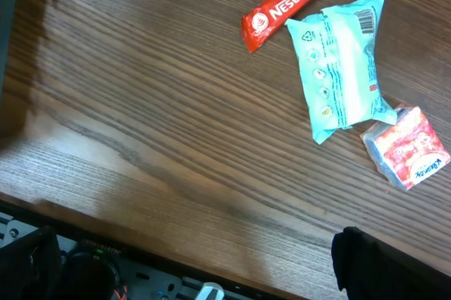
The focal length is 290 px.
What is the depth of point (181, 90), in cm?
29.7
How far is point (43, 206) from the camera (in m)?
0.335
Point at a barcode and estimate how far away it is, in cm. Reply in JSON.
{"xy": [365, 15], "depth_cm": 24.5}
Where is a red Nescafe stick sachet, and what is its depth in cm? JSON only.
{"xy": [284, 4], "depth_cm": 26.4}
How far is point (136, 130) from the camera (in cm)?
30.9
